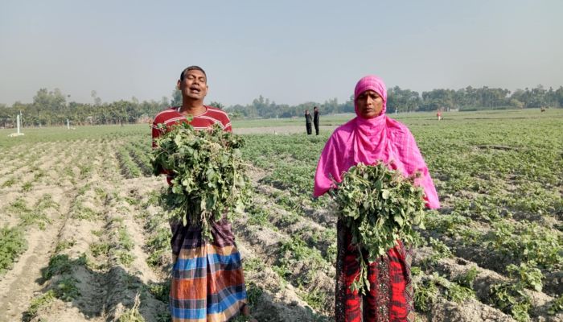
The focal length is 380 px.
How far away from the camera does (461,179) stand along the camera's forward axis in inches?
387

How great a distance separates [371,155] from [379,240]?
0.70 metres

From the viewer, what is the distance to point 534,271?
14.3ft

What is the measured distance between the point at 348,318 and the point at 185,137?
6.41 ft

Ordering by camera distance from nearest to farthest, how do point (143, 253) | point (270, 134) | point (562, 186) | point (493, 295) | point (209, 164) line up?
point (209, 164) < point (493, 295) < point (143, 253) < point (562, 186) < point (270, 134)

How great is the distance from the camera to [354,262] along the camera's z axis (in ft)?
9.43

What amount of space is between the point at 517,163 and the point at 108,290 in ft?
37.0

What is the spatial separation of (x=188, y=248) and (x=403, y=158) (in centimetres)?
200

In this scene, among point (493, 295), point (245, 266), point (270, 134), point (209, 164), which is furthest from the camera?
point (270, 134)

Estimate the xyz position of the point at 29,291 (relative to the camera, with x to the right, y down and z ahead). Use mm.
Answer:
(-3273, 1696, 4910)

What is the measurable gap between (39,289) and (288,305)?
3368 millimetres

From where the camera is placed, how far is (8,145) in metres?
26.2

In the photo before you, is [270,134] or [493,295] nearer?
[493,295]

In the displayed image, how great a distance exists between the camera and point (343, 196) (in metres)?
2.64

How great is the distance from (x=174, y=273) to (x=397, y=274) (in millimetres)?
1925

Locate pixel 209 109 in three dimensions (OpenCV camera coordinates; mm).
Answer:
(-717, -509, 3768)

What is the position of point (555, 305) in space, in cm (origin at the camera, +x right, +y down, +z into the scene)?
(275, 145, 379)

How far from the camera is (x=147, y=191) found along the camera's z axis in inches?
410

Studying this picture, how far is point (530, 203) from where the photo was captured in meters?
7.17

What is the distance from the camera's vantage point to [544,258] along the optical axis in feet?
15.6

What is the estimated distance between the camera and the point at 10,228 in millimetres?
7039

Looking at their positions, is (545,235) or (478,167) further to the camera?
(478,167)
